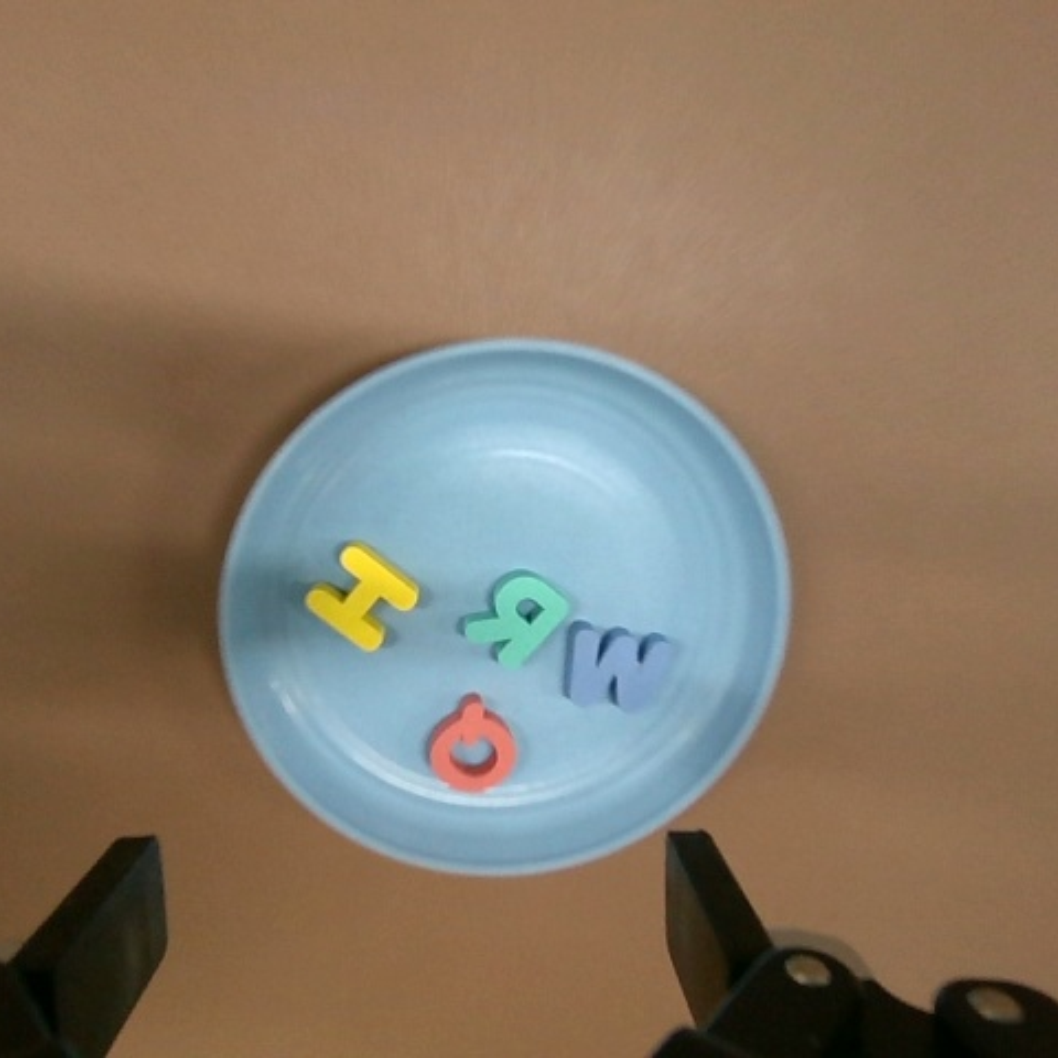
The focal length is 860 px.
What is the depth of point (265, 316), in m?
0.285
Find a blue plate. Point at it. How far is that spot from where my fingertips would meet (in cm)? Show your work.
Where the fingertips would meet: at (415, 843), depth ≈ 16.4 cm
Blue plate: at (483, 461), depth ≈ 29.9 cm
Ahead = object depth − fingertip depth = 29.9 − 16.4 = 13.5 cm
Right of the fingertips ≈ 1.5 cm
Down from the fingertips ≈ -8.5 cm
Distance = √(ahead² + right² + down²) = √(13.5² + 1.5² + (-8.5)²) = 16.0 cm
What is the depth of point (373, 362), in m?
0.292
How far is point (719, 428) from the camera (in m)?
0.282
